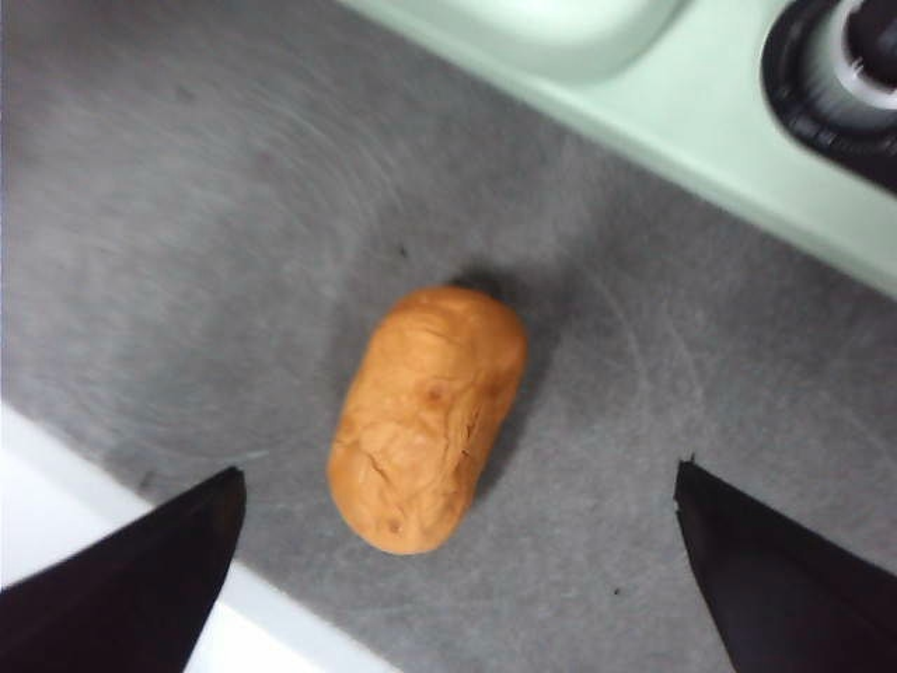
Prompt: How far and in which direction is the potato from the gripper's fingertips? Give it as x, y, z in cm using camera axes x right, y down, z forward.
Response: (-0.8, -1.4, 6.9)

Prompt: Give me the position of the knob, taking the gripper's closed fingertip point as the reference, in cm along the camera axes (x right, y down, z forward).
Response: (8.7, -9.4, 1.9)

